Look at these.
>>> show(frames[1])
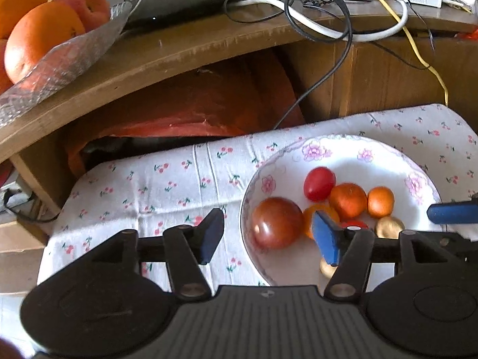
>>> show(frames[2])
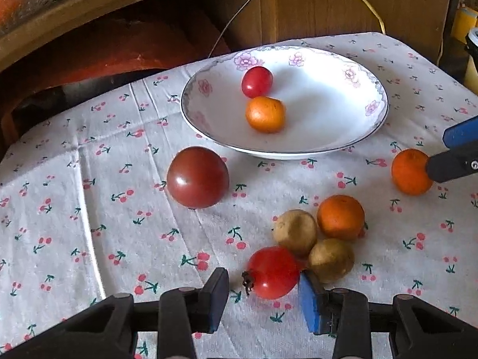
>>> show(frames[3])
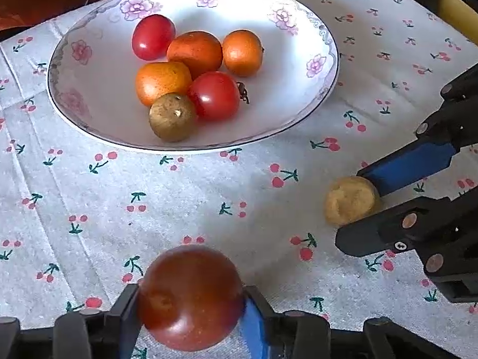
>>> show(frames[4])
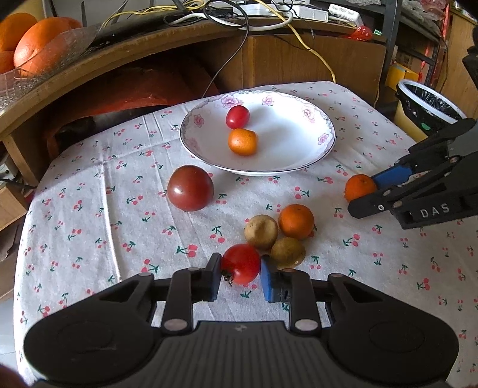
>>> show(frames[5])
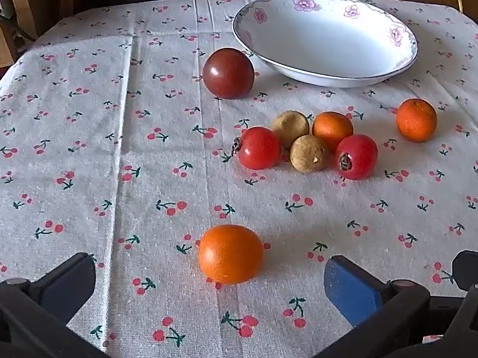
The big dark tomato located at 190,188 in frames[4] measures 0.042 metres across.
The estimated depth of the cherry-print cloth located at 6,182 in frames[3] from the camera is 0.218 metres.
